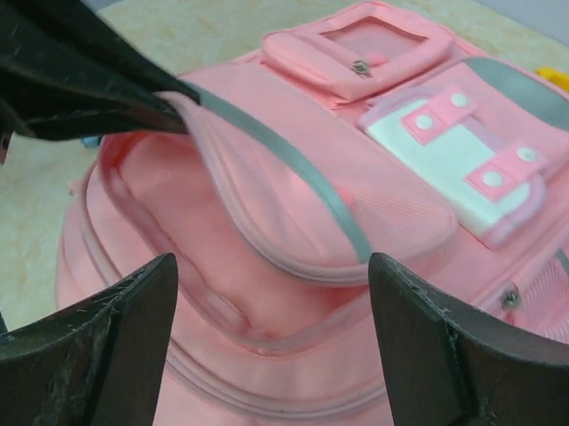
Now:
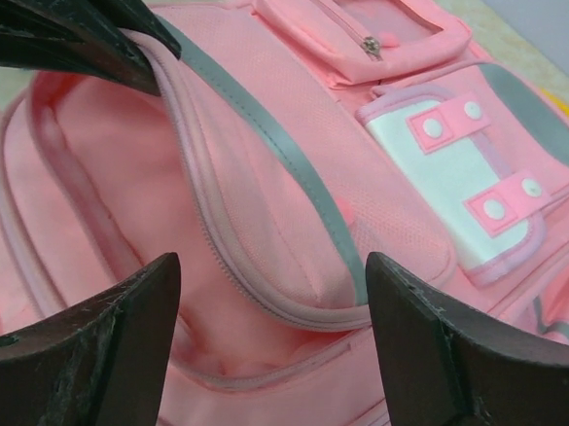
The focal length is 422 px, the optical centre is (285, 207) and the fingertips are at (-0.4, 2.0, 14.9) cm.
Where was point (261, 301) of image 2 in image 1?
[286, 270]
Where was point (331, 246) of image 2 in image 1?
[334, 222]
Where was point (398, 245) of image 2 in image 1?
[398, 217]
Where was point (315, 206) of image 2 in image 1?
[319, 196]
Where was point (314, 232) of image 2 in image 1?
[319, 214]
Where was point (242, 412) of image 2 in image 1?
[290, 371]
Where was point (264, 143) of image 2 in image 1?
[274, 156]
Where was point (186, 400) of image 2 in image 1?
[244, 364]
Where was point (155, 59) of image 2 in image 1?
[181, 108]
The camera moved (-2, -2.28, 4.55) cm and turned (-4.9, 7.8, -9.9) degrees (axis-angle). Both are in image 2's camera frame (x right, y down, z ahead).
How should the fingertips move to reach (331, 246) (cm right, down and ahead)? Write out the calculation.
Match in image 1: (334, 222)
Lens distortion: small
Corrected for the turn = (334, 222) rotated by (4.9, -7.8, 9.9) degrees = (276, 189)
Shift in y = 189 - 246 = -57 px
Pixels from centre = 189 - 207 = -18 px
Depth = (focal length * move down - pixels from centre * move ahead) / shift = (422 * (-2.28) - (-18) * 4.55) / (-57) = (-962.16 - (-81.9)) / (-57) = -880.26 / (-57) = 15.4 cm
Right of the camera = (x - centre x) * depth / focal length = (331 - 285) * 15.4 / 422 = 1.7 cm
Down from the camera = (y - centre y) * depth / focal length = (246 - 207) * 15.4 / 422 = 1.4 cm
Offset = (right, down, depth) - fingertips = (1.7, 1.4, 15.4) - (-0.4, 2.0, 14.9) = (2.1, -0.6, 0.5) cm
Between the fingers? maybe
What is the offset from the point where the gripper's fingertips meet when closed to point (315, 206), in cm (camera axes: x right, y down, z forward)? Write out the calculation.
Match in image 1: (319, 196)
Lens distortion: small
Corrected for the turn = (319, 196) rotated by (4.9, -7.8, 9.9) degrees = (266, 161)
Shift in x = 266 - 315 = -49 px
Pixels from centre = 266 - 285 = -19 px
Depth = (focal length * move right - pixels from centre * move ahead) / shift = (422 * (-2) - (-19) * 4.55) / (-49) = (-844 - (-86.45)) / (-49) = -757.55 / (-49) = 15.5 cm
Right of the camera = (x - centre x) * depth / focal length = (315 - 285) * 15.5 / 422 = 1.1 cm
Down from the camera = (y - centre y) * depth / focal length = (206 - 207) * 15.5 / 422 = 0.0 cm
Offset = (right, down, depth) - fingertips = (1.1, 0.0, 15.5) - (-0.4, 2.0, 14.9) = (1.5, -2.0, 0.6) cm
Between the fingers? no
